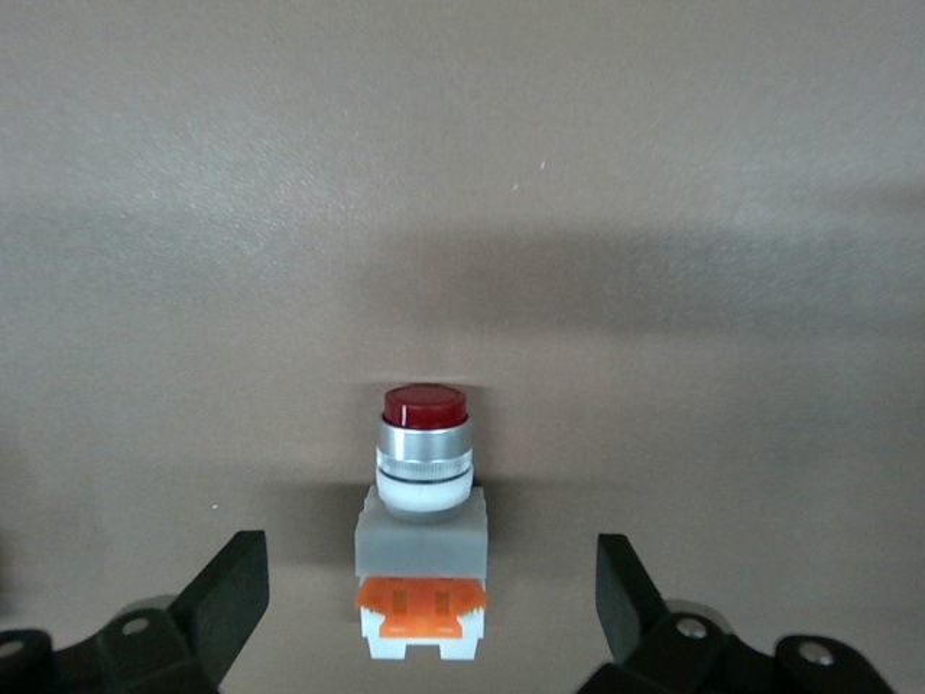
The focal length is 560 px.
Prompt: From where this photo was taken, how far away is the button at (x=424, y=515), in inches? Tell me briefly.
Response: The depth of the button at (x=424, y=515) is 6.2 inches.

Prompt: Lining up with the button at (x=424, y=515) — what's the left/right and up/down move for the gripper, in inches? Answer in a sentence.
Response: The alignment correction needed for the button at (x=424, y=515) in the gripper frame is 0.1 inches left and 0.7 inches up.

